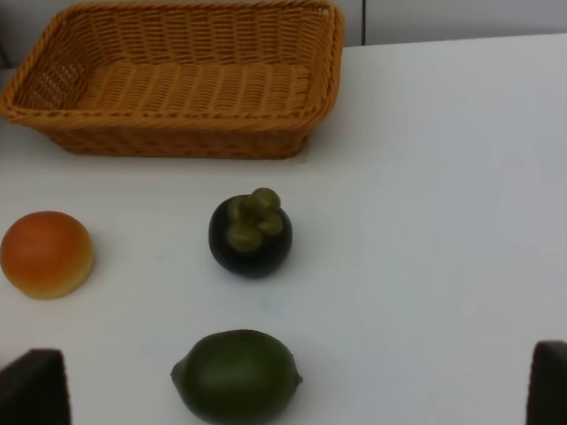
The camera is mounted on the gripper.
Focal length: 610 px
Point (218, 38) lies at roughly 658 millimetres from the camera.
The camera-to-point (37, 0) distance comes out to 689 millimetres.
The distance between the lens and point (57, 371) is 114 millimetres.
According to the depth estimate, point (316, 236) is 494 millimetres from the camera.
